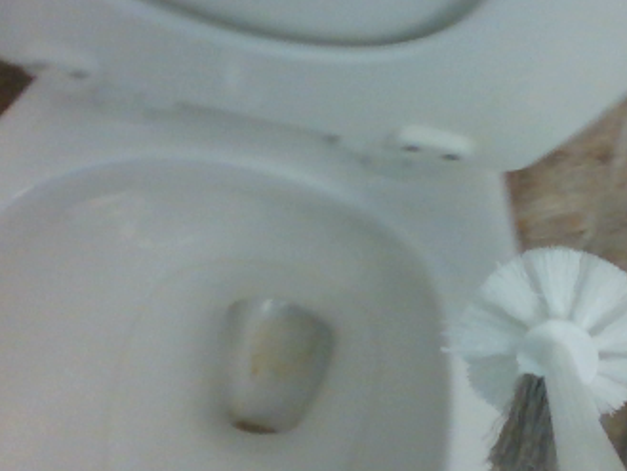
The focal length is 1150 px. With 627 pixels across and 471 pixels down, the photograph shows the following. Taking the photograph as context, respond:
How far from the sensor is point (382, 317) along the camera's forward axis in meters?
0.669

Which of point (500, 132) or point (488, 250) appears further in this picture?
point (488, 250)

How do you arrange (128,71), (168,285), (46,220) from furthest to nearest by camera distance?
(168,285) > (46,220) > (128,71)

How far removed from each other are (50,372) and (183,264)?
0.098 metres

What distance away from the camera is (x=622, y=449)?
0.910 meters

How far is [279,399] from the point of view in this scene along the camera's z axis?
847mm

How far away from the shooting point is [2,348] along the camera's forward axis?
65.2 centimetres

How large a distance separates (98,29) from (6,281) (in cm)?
17.1

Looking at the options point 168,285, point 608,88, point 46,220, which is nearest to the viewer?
point 608,88

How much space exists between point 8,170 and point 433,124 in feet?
0.732

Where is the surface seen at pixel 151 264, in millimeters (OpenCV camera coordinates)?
(-94, 17, 689)

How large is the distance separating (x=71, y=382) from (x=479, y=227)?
0.901 feet

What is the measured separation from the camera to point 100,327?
0.709 meters

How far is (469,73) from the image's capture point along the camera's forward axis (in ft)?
1.542

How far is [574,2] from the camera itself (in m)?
0.417

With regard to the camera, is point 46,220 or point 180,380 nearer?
point 46,220

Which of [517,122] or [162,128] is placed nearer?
[517,122]

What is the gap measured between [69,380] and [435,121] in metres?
0.317

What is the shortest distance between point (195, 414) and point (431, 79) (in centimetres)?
39.5

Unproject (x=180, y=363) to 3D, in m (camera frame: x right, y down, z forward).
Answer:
(-0.089, 0.086, 0.789)

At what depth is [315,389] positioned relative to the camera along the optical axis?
827 millimetres

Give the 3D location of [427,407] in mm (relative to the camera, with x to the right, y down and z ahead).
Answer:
(59, 89, 598)

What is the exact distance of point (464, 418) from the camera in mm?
561
